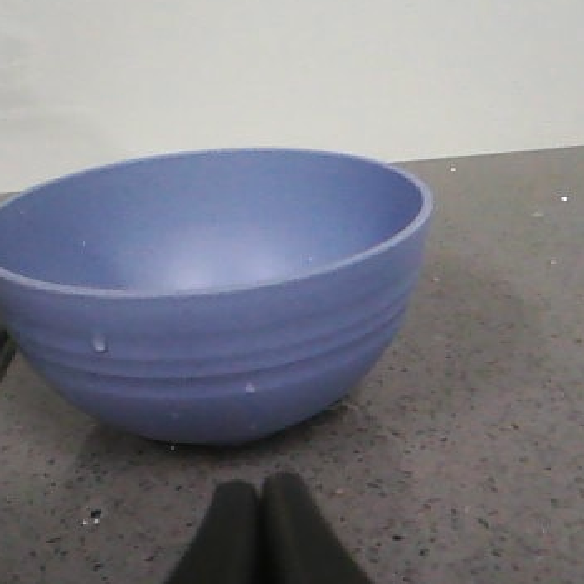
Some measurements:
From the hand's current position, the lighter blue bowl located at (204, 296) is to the left.
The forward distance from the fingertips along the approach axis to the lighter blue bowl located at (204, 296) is 0.092 m.
